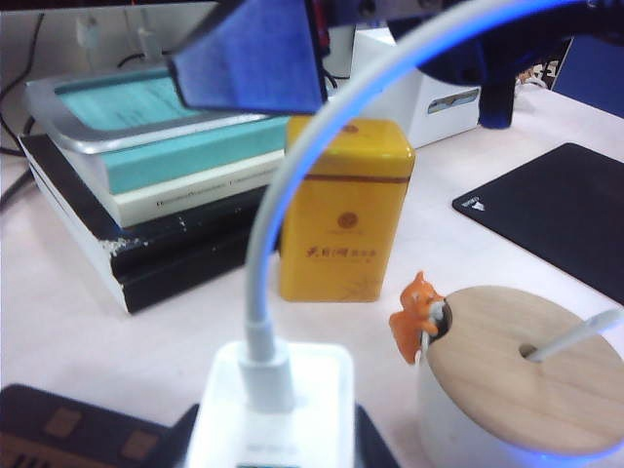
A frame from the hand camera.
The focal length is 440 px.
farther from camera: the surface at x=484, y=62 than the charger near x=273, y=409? yes
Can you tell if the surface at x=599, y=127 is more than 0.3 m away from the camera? yes
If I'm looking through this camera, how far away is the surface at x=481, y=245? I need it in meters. The depth is 0.441 m.
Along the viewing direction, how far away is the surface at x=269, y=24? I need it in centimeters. I'd estimate 12.2 cm.
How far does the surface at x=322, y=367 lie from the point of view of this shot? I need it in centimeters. Somewhere near 10.0 cm.
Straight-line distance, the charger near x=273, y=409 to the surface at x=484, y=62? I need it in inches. Straight line: 5.3 in.
